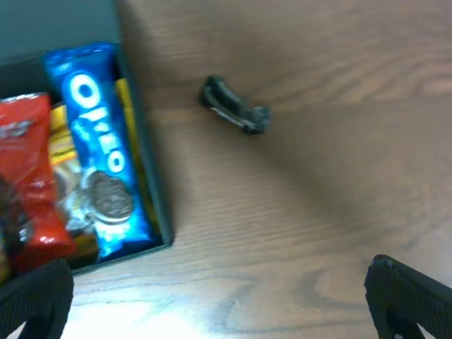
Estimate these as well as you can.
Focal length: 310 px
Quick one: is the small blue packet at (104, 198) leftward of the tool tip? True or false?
true
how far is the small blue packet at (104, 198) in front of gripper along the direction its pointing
Looks like 13.3 cm.
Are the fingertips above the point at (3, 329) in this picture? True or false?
True.
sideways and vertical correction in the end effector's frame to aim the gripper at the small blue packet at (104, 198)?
It's 8.7 cm to the left and 4.8 cm down.
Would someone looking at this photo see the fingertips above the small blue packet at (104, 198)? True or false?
False.
